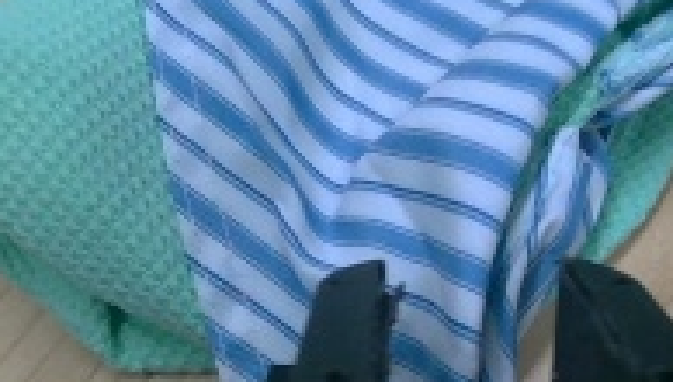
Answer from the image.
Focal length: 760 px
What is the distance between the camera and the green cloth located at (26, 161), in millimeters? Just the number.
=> 128
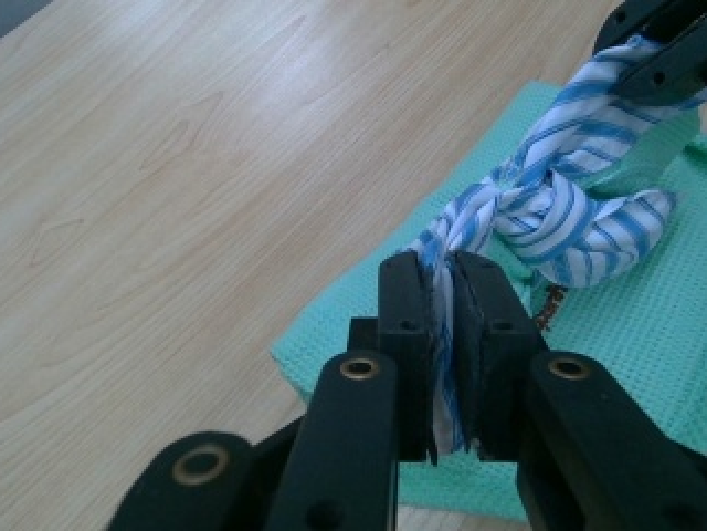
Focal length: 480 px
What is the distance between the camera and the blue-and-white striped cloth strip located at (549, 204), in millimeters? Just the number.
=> 102
